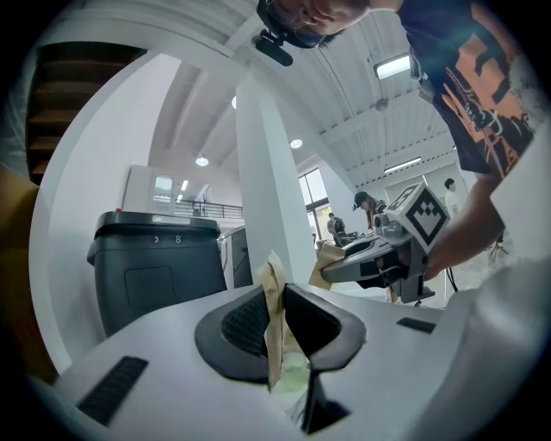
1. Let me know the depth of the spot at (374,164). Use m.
3.08
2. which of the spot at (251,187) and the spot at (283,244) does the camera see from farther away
spot at (251,187)
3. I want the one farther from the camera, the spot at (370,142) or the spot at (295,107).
spot at (370,142)
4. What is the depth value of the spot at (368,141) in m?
2.22
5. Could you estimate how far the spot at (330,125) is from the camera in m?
1.78
